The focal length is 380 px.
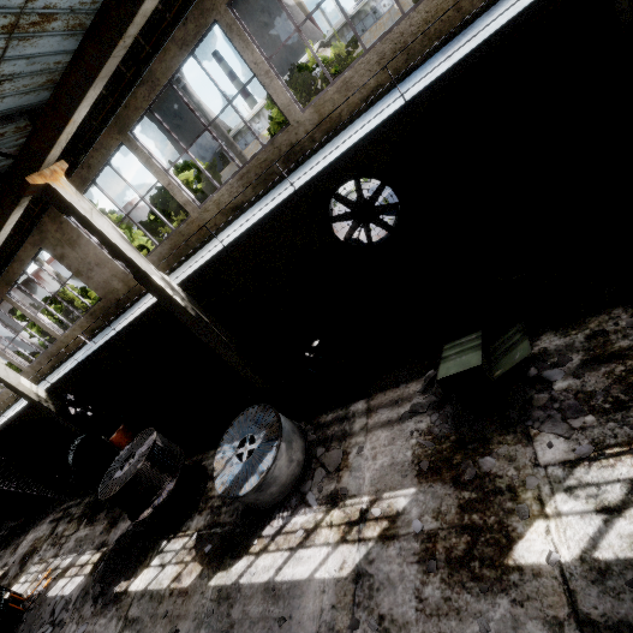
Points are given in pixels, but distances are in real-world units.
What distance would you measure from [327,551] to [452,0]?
10558 mm

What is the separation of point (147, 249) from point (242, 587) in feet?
107

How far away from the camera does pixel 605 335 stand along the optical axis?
6.01 m

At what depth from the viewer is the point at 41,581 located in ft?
39.2

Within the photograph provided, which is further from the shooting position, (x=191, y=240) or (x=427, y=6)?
(x=191, y=240)

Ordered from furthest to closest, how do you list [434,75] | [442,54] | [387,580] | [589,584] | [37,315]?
[37,315] > [442,54] > [434,75] > [387,580] > [589,584]

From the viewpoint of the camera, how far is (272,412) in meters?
8.19

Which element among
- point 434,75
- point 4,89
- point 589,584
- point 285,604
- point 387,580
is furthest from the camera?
point 4,89

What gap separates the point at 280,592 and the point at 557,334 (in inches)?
248

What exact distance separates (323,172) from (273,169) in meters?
3.03

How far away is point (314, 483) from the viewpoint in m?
7.51

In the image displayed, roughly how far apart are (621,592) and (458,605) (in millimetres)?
1680

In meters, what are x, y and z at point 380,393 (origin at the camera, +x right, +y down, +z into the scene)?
(1.34, 1.67, 8.25)

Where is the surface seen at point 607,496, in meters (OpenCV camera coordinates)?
(3.33, 2.09, 4.50)

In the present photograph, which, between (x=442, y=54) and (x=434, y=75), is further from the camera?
(x=442, y=54)

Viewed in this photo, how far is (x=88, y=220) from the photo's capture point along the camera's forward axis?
876 cm

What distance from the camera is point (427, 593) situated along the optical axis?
485cm

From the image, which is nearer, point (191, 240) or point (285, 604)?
point (285, 604)

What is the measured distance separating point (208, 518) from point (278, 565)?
2.97m

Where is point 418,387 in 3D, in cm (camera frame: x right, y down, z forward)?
(200, 143, 766)

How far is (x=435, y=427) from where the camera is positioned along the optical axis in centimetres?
671

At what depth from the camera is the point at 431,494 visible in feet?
19.1

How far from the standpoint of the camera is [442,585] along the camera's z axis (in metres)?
4.82
